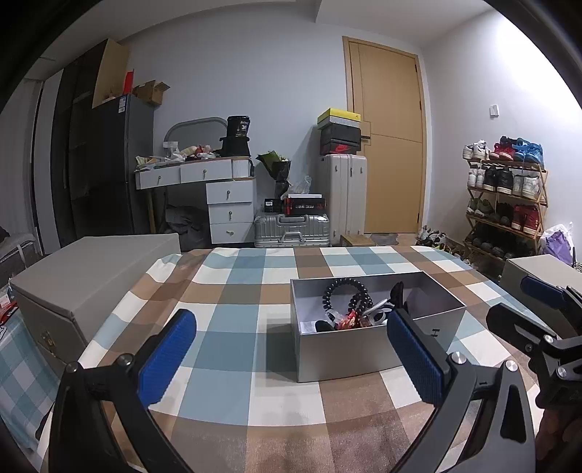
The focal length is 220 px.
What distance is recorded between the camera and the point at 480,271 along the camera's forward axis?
113.3 centimetres

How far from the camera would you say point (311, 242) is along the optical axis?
1.41 metres

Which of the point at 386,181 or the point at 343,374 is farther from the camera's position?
the point at 386,181

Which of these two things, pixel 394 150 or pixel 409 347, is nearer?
pixel 409 347

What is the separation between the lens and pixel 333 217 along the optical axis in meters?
1.57

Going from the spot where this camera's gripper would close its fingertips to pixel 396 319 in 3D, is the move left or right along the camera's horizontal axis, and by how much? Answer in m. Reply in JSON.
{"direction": "right", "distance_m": 0.050}

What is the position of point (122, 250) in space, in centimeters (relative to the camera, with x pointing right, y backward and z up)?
(-37.4, -39.3, -0.3)

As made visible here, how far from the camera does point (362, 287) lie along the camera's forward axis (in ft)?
0.77

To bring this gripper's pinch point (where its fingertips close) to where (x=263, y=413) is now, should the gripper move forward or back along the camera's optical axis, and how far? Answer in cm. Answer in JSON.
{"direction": "forward", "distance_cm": 2.0}

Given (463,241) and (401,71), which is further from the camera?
(401,71)

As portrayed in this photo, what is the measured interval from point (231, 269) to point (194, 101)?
6.528 feet

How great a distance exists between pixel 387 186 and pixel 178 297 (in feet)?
7.17

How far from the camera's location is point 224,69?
1519 millimetres

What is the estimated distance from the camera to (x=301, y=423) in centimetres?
14.1

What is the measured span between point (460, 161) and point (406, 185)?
0.67 metres

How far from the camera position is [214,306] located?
30.4 cm

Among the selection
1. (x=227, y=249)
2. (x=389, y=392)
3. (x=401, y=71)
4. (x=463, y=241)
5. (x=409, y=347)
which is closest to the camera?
(x=409, y=347)

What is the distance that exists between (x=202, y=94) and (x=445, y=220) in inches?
103.50

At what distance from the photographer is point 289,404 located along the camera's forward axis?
161 mm

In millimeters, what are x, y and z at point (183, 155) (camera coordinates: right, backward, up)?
(-821, -1462, 711)

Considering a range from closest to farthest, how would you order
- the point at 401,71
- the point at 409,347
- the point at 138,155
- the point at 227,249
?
1. the point at 409,347
2. the point at 227,249
3. the point at 138,155
4. the point at 401,71

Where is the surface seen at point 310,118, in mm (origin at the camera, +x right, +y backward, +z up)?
(173, -1768, 1167)

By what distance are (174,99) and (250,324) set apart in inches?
88.97

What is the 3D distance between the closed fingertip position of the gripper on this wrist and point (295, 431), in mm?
110

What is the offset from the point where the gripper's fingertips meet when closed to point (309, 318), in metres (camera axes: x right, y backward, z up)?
(0.022, -0.138, -0.051)

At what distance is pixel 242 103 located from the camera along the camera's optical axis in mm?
1664

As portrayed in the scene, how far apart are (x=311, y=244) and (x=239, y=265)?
1.00m
